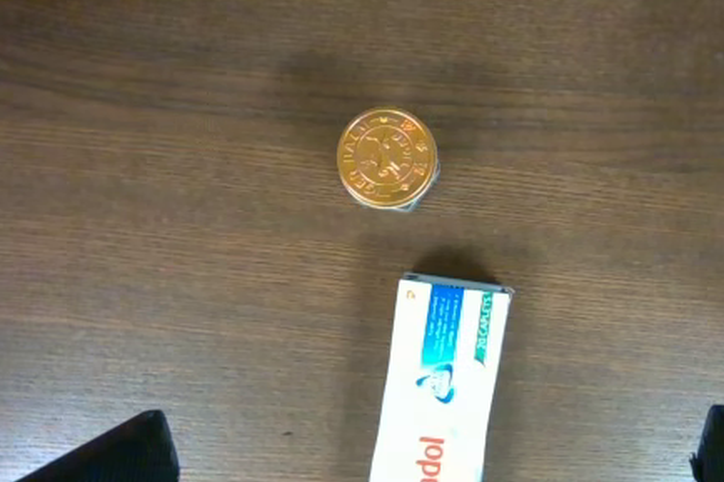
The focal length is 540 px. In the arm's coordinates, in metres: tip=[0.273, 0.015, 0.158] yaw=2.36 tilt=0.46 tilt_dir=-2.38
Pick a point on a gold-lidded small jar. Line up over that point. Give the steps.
Gold-lidded small jar: pixel (386, 150)
Going straight down, the gripper lands at: (434, 328)
Error right in the image ≈ -0.021 m
Error up in the image ≈ 0.072 m
Image right, in the arm's axes = (cos(yaw), sin(yaw)) = (cos(2.36), sin(2.36)) = (-0.710, 0.704)
Image up, in the arm's axes = (-sin(yaw), cos(yaw)) = (-0.704, -0.710)
Move = error right × image right + error up × image up = -0.021 × (-0.710, 0.704) + 0.072 × (-0.704, -0.710) = (-0.036, -0.066) m
New position = tip + move = (0.273, 0.015) + (-0.036, -0.066) = (0.237, -0.051) m
Distance to move = √((-0.036)² + (-0.066)²) = 0.075 m
Lined up to begin with (within 0.02 m)? 0.075 ≥ 0.02, so no
